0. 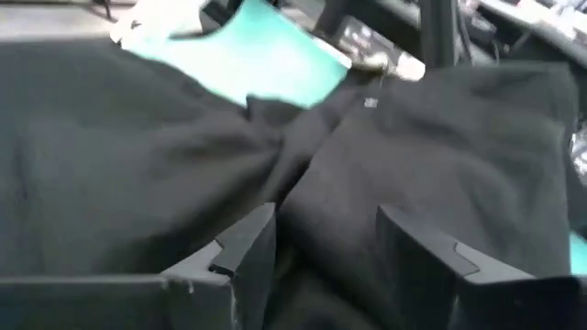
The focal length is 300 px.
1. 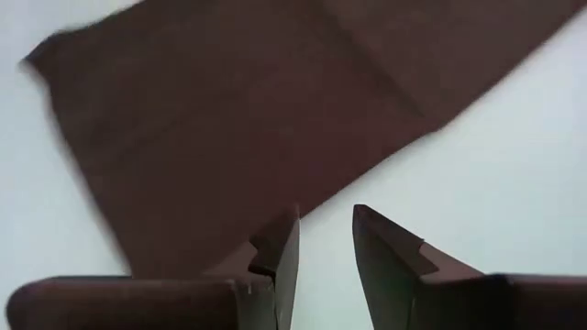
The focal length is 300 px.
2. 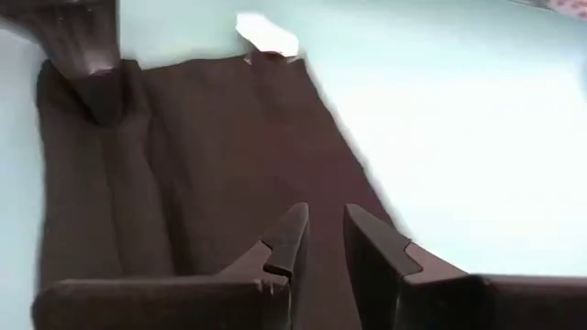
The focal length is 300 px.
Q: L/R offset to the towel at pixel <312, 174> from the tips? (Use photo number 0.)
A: 0.5 cm left.
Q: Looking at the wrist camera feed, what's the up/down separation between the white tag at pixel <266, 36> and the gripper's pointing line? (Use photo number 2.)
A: Shift 7.1 cm up to line up.
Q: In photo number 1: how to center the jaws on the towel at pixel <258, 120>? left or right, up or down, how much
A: 4.4 cm left and 0.7 cm up in the gripper's frame.
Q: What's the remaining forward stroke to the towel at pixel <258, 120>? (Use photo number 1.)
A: Estimated 13.7 cm.
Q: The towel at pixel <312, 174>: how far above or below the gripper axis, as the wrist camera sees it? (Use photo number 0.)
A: Move 0.5 cm up.
